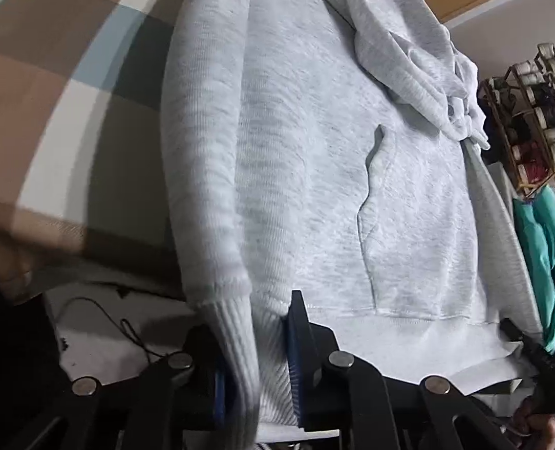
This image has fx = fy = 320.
How far from the camera would you say the spot at x=213, y=385 is? Use a full sentence.
The scene depth at the spot at x=213, y=385 is 7.6 centimetres.
I need to know which is nearer the camera, the spot at x=206, y=202 or the spot at x=147, y=397. Use a full sentence.
Comparing the spot at x=206, y=202 with the spot at x=147, y=397, the nearer to the camera is the spot at x=147, y=397.
Need the camera-distance difference: the spot at x=151, y=70 minus the spot at x=163, y=401. Use a full sentence.
The additional distance from the camera to the spot at x=151, y=70, beyond the spot at x=163, y=401, is 7.5 centimetres.
Quick check: how far is the spot at x=109, y=118 from the spot at x=163, y=401? Use a full sentence.
Taking depth into account, the spot at x=109, y=118 and the spot at x=163, y=401 are 11.8 centimetres apart.
